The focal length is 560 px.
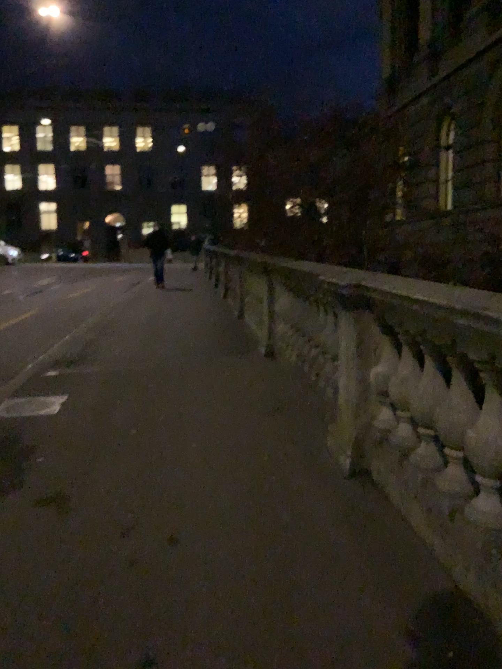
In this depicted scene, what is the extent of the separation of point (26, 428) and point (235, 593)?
256 centimetres

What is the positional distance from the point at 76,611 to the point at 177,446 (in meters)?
1.61

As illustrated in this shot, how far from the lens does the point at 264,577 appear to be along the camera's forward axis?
2148 millimetres

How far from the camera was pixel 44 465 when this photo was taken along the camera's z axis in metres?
3.38

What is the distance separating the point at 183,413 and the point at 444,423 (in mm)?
2403

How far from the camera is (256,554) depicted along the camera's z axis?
2.31 m

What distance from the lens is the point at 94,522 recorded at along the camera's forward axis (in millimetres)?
2646

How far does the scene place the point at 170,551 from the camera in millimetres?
2365

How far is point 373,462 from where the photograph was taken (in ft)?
9.62

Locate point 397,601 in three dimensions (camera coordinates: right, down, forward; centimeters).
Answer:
(52, 96, 197)

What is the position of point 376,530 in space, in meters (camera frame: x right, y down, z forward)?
(0.55, 0.88, 2.44)

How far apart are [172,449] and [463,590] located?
202 centimetres

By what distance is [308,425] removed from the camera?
12.6ft

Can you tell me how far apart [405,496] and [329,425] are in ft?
3.39

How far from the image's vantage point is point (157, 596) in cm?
207

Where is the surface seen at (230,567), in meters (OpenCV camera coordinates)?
(-0.08, 0.95, 2.23)

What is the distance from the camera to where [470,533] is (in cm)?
200
